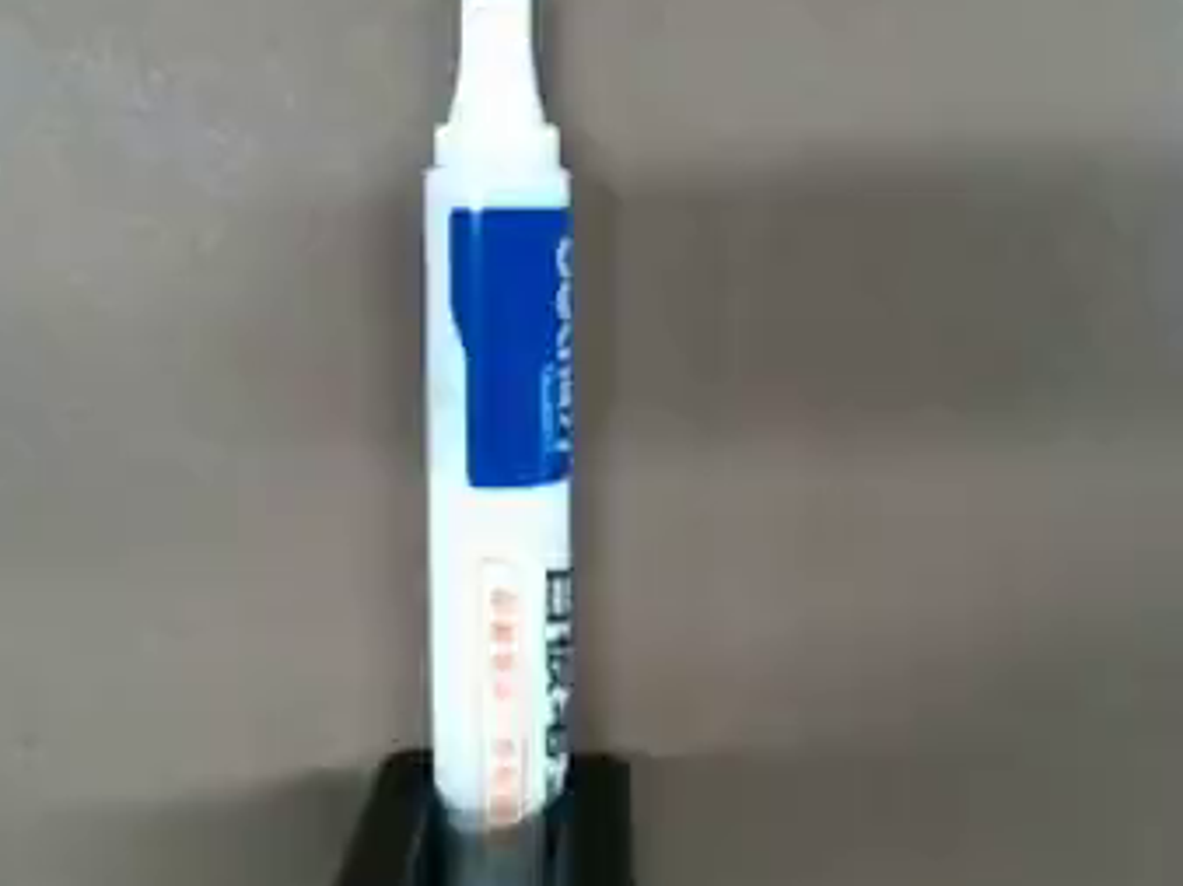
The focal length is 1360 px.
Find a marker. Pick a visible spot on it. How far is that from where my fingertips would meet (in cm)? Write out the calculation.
Where the fingertips would meet: pixel (508, 835), depth ≈ 15.6 cm
Marker: pixel (498, 250), depth ≈ 13.1 cm
Forward = object depth - fingertip depth = 13.1 - 15.6 = -2.5 cm
Right of the fingertips ≈ 0.0 cm
Down from the fingertips ≈ -6.4 cm
Total distance = sqrt(forward^2 + right^2 + down^2) = sqrt((-2.5)^2 + 0.0^2 + (-6.4)^2) = 6.9 cm
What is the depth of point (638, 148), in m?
0.145
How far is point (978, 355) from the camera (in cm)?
14.7
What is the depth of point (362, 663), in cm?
15.2
